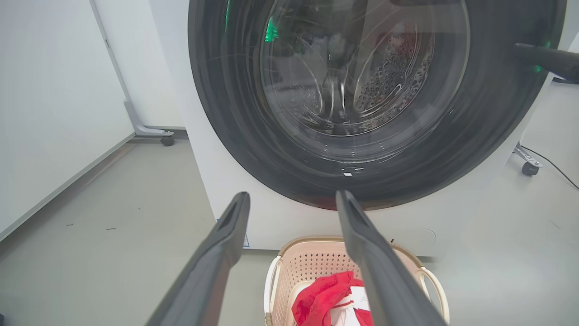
<question>how far away is the spot at (148, 254) from the camera in this shot
No need to be exact.</question>
<answer>60 centimetres</answer>
<question>how far away is the spot at (106, 295) from the camera in this shot
No need to be exact.</question>
<answer>51 centimetres</answer>
<question>how far away is the spot at (420, 89) from the camera in this shot
No need to be exact.</question>
<answer>36 centimetres</answer>
<question>how far away is the spot at (443, 145) from the camera in this shot
No need to be exact.</question>
<answer>35 centimetres</answer>
<question>how far away is the spot at (91, 86) from the camera in this shot
No need to be exact.</question>
<answer>75 centimetres</answer>
